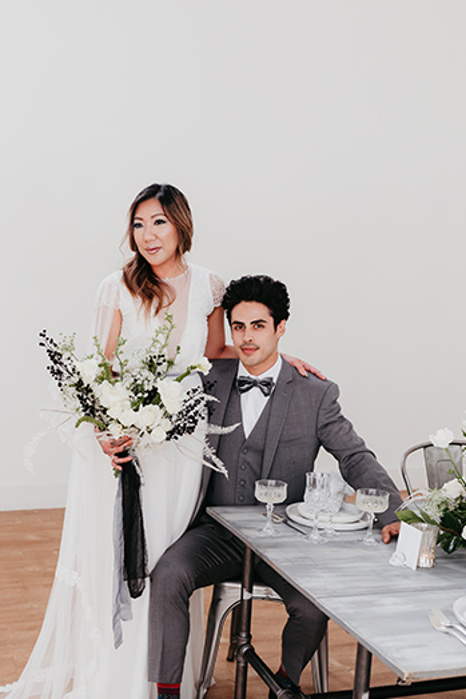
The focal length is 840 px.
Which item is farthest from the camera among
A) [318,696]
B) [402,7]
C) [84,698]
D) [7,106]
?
[402,7]

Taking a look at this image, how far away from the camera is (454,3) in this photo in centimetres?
618

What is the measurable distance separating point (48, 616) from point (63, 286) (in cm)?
299

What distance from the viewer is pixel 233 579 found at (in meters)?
2.66

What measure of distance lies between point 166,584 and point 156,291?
1.06 m

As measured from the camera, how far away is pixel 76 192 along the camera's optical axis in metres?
5.27

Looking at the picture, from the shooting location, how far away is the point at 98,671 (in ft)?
8.78

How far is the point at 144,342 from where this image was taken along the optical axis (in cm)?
296

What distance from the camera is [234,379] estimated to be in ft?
9.34

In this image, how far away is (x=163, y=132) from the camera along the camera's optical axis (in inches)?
215

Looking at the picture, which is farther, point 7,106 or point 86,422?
point 7,106

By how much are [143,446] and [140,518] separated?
0.22 metres

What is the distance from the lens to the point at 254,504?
275 cm

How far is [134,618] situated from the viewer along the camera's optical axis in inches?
100

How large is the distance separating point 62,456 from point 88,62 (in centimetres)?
250

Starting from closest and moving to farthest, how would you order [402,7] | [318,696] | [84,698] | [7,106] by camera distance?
[318,696]
[84,698]
[7,106]
[402,7]

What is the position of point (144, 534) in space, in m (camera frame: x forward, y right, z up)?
(2.52, -0.27, -0.56)

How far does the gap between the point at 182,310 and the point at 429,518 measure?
1260mm

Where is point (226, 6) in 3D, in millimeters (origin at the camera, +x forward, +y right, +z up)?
(5558, -46, 2261)

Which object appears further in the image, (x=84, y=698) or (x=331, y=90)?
(x=331, y=90)

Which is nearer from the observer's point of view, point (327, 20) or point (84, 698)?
point (84, 698)

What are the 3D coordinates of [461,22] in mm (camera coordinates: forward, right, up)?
(6207, 1657, 2381)

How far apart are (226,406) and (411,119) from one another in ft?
13.2
